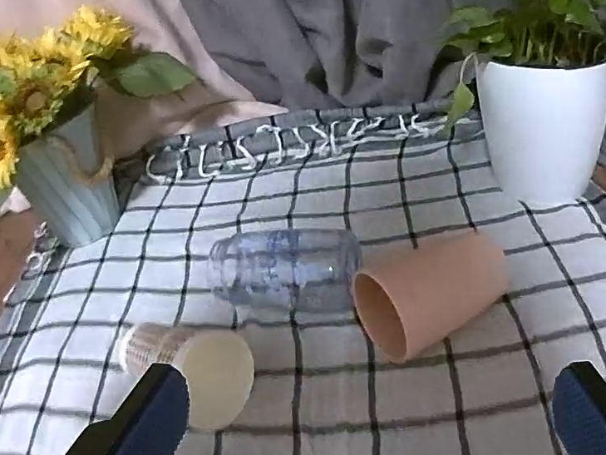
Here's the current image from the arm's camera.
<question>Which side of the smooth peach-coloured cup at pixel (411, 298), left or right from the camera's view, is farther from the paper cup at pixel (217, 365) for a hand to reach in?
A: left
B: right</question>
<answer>B</answer>
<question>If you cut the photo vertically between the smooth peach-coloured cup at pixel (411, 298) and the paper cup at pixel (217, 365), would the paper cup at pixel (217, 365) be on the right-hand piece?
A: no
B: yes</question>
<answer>A</answer>
